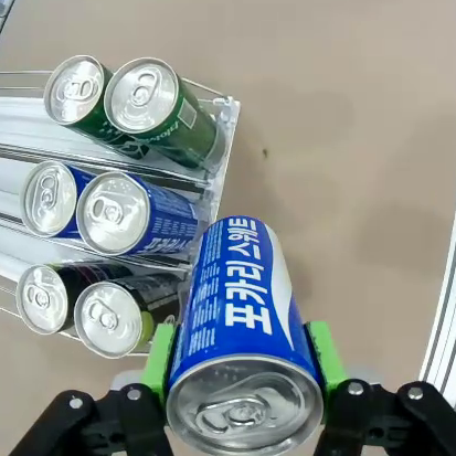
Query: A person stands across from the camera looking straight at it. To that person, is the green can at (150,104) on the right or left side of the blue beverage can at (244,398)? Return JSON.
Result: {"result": "right"}
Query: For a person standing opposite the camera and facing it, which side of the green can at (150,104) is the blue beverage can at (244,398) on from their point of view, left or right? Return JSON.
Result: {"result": "left"}
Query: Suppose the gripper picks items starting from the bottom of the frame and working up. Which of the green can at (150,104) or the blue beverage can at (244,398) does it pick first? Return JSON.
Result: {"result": "the blue beverage can"}
